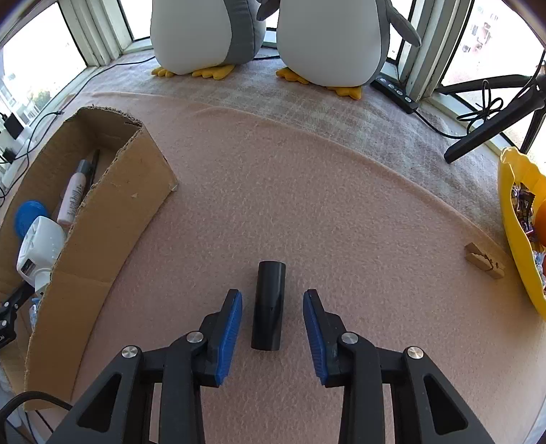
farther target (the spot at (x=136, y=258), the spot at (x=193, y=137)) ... the spot at (x=193, y=137)
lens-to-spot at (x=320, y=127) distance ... 7.7 inches
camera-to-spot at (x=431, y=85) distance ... 7.8 inches
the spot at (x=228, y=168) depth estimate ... 6.9 inches
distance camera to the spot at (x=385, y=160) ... 7.0 inches
